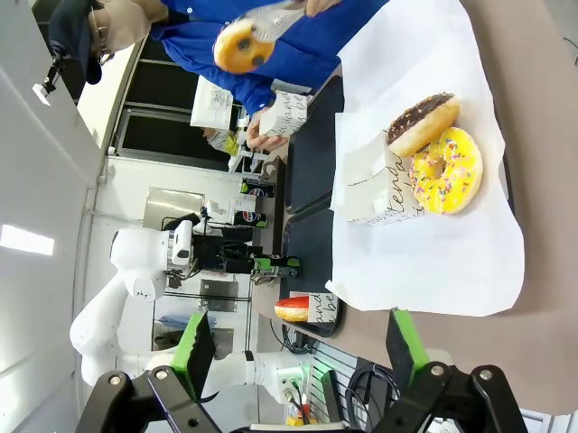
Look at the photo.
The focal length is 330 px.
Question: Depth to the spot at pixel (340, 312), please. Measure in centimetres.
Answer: 54.1 cm

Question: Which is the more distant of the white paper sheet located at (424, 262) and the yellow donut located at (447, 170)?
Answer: the white paper sheet

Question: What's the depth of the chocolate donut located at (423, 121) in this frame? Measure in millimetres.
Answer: 282 mm

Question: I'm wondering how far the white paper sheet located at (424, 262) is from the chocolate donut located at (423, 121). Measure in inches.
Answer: 5.8 in

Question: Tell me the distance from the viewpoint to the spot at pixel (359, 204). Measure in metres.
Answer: 0.388 m

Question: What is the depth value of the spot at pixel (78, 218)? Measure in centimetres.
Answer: 268.4 cm

